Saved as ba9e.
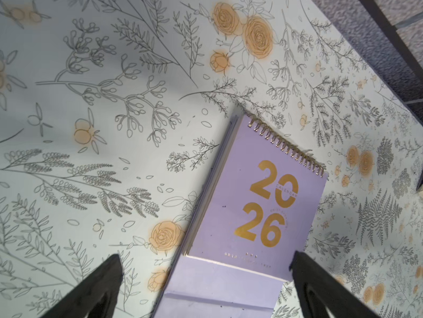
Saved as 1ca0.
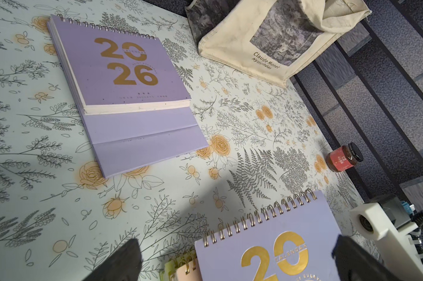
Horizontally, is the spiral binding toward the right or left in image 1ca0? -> left
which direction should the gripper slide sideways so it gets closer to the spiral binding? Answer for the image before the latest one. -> right
